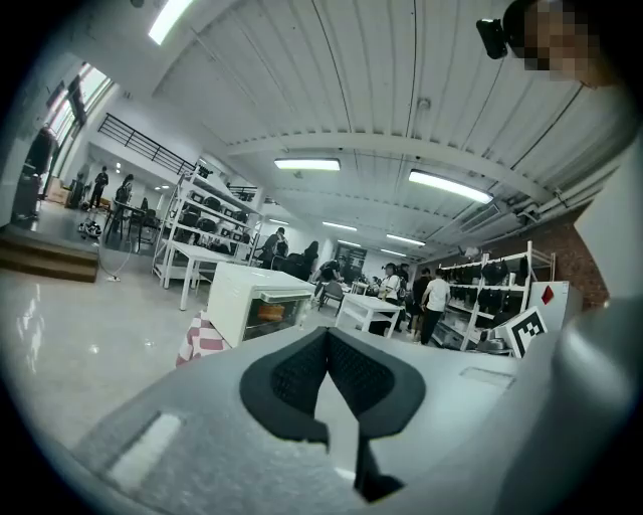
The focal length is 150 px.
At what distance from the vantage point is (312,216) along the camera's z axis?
5.200 metres

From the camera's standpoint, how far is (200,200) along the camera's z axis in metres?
2.148

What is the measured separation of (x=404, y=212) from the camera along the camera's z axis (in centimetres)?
341.4

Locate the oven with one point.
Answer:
[255,301]

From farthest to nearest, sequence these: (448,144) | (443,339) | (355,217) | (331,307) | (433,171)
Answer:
(355,217)
(331,307)
(443,339)
(433,171)
(448,144)

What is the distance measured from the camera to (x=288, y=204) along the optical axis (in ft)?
16.001

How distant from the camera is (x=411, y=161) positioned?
186.4 centimetres

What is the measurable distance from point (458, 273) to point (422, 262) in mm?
1838

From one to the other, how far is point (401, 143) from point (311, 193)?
2725mm

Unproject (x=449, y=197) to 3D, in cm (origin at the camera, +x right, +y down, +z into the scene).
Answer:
(234.1, -99.6, 224.5)

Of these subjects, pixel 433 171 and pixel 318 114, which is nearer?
pixel 318 114

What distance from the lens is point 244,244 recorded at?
3391 mm

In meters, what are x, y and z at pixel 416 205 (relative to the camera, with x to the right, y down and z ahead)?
(2.069, -1.015, 2.989)

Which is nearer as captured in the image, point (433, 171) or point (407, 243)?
point (433, 171)

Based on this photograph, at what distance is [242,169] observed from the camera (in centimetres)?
309.0

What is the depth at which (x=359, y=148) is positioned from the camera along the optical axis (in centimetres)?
174.8

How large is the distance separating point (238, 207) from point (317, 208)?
2508 millimetres

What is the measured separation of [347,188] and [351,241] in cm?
206.9
